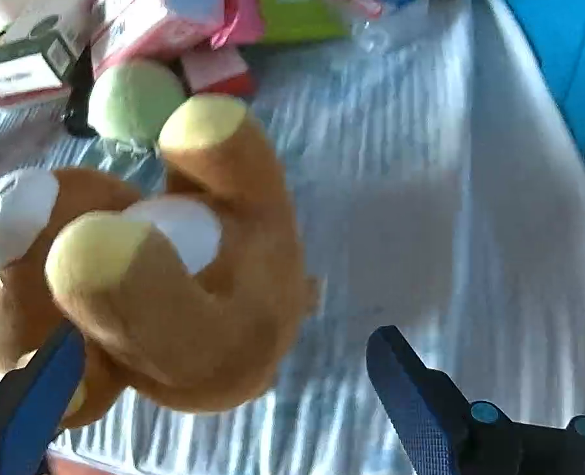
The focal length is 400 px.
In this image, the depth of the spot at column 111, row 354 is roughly 11.8 cm.
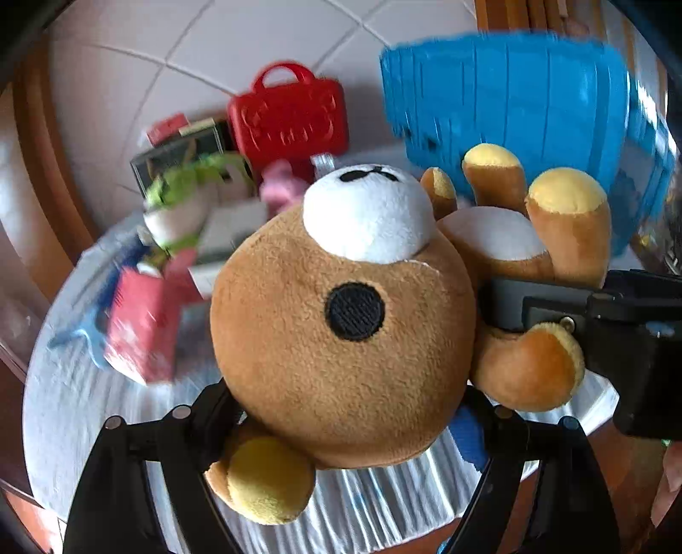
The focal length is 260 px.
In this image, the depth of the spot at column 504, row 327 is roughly 7.4 cm.
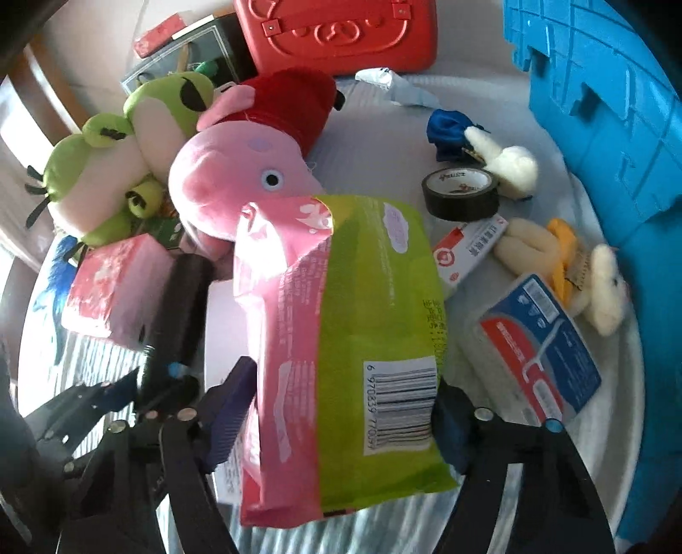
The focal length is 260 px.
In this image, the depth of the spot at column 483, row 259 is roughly 14.3 cm.
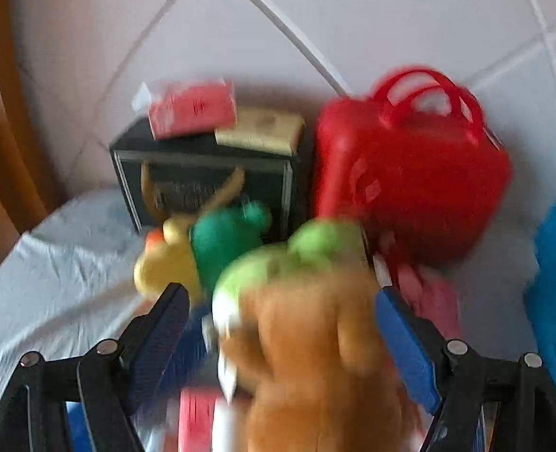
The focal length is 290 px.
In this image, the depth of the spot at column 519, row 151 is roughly 44.7 cm.
